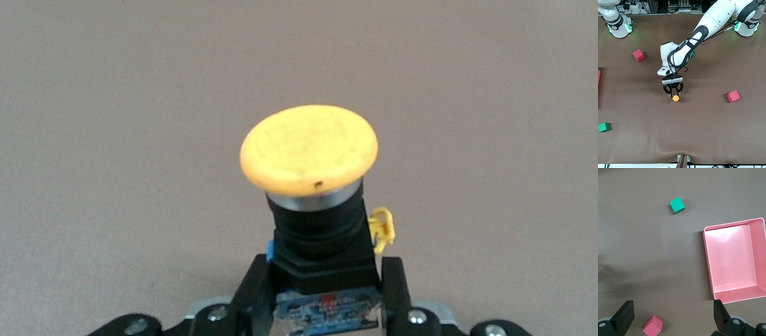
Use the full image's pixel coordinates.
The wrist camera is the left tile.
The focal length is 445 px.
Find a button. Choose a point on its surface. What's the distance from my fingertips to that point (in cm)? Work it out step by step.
Where the fingertips would meet: at (328, 301), depth ≈ 16.4 cm
Button: at (312, 181), depth ≈ 11.4 cm
Forward = object depth - fingertip depth = 11.4 - 16.4 = -5.0 cm
Right of the fingertips ≈ -0.1 cm
Down from the fingertips ≈ -5.0 cm
Straight-line distance = sqrt(forward^2 + right^2 + down^2) = sqrt((-5.0)^2 + (-0.1)^2 + (-5.0)^2) = 7.1 cm
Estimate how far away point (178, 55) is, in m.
0.32
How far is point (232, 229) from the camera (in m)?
0.23
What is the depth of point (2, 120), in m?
0.27
